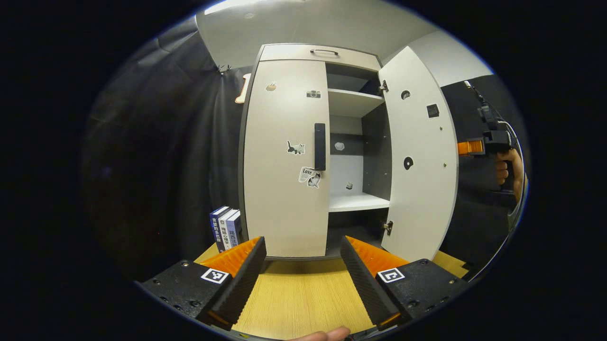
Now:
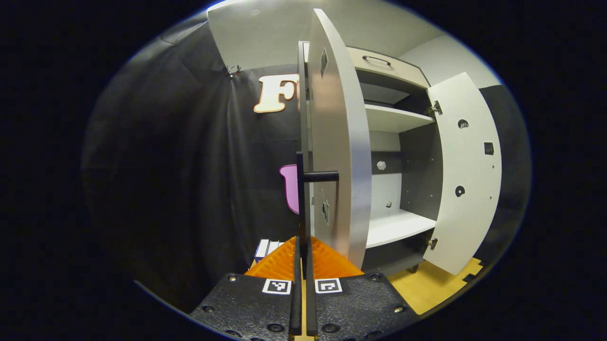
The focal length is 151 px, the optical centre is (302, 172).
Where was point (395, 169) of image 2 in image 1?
[355, 151]
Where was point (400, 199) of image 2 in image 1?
[363, 183]
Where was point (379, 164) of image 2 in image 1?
[337, 144]
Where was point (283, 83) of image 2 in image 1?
hidden
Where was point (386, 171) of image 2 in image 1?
[346, 152]
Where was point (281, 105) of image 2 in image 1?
hidden
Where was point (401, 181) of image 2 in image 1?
[363, 164]
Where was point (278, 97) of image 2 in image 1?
hidden
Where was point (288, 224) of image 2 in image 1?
hidden
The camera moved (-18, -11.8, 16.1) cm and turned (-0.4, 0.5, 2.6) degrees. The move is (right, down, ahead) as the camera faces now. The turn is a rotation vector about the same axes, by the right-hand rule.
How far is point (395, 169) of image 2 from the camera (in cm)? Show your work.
Match in image 1: (355, 151)
Lens distortion: too large to triangulate
Depth by eye: about 61.6 cm
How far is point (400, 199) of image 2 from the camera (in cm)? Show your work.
Match in image 1: (363, 183)
Lens distortion: too large to triangulate
Depth by eye: about 63.9 cm
